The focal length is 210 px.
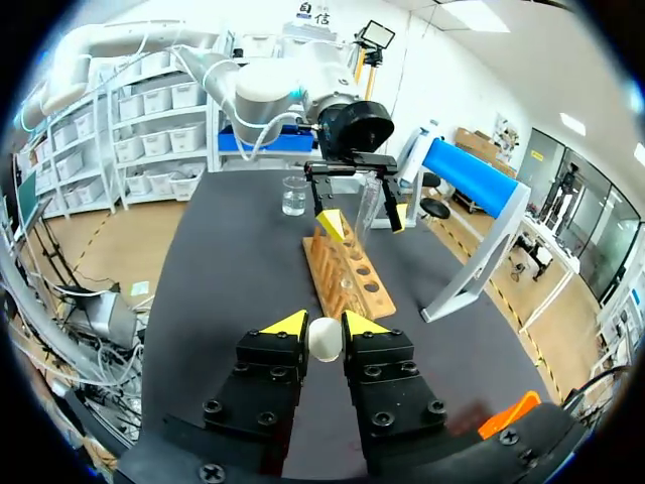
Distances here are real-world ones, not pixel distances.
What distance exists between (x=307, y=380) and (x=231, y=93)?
524mm

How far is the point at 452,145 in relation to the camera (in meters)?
0.332

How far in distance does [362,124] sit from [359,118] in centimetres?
1.0

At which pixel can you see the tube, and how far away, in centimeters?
(368, 212), 26.7 centimeters

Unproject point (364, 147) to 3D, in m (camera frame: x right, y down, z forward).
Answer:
(0.049, -0.114, 0.258)

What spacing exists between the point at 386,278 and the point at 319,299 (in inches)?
5.86

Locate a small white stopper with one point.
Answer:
(325, 340)

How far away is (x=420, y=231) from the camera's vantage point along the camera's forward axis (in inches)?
22.52

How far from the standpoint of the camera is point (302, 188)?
0.497m

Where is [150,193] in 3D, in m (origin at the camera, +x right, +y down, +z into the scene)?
(-1.862, -0.446, 1.643)

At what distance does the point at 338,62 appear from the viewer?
26.5 centimetres

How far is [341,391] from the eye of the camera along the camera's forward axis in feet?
0.738

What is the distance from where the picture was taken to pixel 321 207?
0.778 feet

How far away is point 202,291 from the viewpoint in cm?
31.2

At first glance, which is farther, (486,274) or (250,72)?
(486,274)

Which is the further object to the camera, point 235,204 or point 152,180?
point 152,180

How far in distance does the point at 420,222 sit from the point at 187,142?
1.920 metres

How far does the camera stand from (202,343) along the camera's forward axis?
0.793ft

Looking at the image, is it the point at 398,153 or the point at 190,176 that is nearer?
the point at 190,176
